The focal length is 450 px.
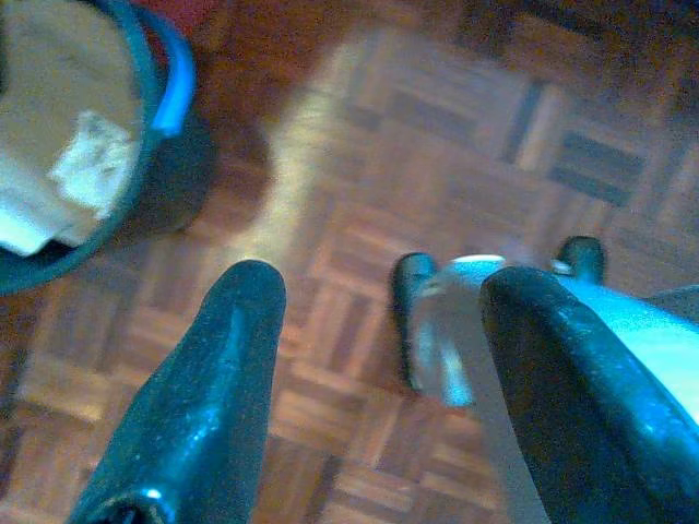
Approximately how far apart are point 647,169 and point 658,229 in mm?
90

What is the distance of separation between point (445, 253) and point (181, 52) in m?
0.423

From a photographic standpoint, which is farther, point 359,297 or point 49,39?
point 359,297

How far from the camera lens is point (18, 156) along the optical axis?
48.2 cm

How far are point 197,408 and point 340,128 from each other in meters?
0.610

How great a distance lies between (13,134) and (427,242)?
1.719ft

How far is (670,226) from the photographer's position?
634 millimetres

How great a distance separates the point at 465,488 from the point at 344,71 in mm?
651

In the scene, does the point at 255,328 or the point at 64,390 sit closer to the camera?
the point at 255,328

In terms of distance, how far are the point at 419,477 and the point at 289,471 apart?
8.00 inches

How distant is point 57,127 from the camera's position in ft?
1.613

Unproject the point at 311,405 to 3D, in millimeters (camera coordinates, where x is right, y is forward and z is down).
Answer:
(-59, 674, 215)

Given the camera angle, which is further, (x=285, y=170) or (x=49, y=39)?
(x=285, y=170)

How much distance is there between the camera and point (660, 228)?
0.637m

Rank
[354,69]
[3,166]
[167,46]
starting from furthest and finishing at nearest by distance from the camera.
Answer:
[354,69] → [3,166] → [167,46]

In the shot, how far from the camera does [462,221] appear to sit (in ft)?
2.097

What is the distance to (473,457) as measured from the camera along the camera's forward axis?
0.674m

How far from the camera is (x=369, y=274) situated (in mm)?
649

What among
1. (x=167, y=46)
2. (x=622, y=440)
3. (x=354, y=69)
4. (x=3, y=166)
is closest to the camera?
(x=622, y=440)

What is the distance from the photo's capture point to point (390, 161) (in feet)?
2.072

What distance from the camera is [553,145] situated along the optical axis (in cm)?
62.4

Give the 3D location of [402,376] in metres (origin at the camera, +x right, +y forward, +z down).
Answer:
(0.079, 0.665, 0.168)

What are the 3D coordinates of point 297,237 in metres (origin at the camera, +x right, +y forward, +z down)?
(-0.077, 0.645, -0.040)
